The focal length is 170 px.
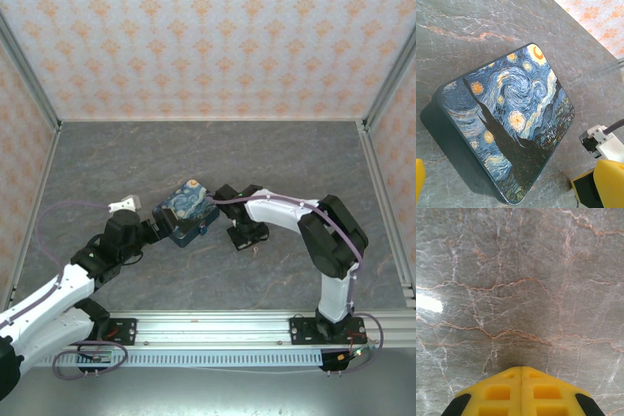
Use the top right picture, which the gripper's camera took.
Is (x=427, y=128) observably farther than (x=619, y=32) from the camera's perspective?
No

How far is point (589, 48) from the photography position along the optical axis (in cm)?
59.5

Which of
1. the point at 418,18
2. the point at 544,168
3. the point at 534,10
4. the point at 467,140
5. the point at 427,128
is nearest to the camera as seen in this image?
the point at 467,140

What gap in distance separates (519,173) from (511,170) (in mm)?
11

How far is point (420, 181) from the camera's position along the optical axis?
0.087 meters

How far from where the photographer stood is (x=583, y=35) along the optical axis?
0.595 m

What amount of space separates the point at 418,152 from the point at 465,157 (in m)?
0.063

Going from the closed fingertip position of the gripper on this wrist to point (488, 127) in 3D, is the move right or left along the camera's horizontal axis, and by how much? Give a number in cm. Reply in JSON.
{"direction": "left", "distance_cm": 2.3}

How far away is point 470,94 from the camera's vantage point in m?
0.152

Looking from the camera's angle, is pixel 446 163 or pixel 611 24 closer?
pixel 446 163

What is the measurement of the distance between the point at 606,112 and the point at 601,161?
1.617 feet

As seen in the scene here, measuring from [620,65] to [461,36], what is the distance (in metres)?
0.806

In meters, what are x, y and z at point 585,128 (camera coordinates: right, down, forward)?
(0.158, 0.060, 0.423)

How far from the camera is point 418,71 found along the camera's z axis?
0.649ft

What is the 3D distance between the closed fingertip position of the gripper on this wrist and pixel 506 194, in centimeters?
7.2

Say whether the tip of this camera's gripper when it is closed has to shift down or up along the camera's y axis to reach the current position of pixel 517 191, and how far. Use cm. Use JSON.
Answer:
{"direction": "down", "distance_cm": 4.7}

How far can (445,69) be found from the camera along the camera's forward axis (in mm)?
223

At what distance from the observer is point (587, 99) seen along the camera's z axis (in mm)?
475

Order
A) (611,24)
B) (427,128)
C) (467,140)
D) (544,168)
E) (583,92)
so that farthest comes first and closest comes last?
(611,24), (583,92), (544,168), (427,128), (467,140)

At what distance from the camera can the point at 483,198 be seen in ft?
0.686

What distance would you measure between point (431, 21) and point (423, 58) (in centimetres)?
6.1

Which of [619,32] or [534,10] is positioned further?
[619,32]

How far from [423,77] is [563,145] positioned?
0.279m

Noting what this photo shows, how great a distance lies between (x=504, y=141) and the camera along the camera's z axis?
0.164 metres

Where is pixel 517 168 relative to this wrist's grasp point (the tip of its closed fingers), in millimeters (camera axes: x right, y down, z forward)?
(3, 28, 71)

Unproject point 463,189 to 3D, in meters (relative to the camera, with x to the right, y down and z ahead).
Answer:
(-0.067, 0.101, 0.195)

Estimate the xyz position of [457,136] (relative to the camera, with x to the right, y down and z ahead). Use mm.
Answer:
(-53, 28, 139)
